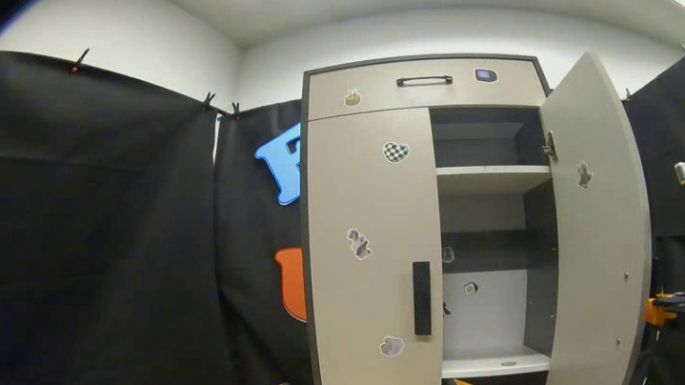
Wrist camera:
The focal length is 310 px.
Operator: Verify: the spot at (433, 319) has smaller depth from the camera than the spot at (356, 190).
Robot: yes
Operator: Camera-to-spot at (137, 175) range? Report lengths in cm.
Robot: 88.7 centimetres
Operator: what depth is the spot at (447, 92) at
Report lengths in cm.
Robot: 56.4 centimetres
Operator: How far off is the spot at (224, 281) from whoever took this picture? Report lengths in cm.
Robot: 109.1 centimetres
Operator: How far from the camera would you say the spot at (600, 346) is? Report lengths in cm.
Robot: 25.3 centimetres
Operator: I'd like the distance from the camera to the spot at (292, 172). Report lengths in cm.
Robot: 114.4 centimetres
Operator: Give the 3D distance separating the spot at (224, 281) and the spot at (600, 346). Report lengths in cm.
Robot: 119.2 centimetres
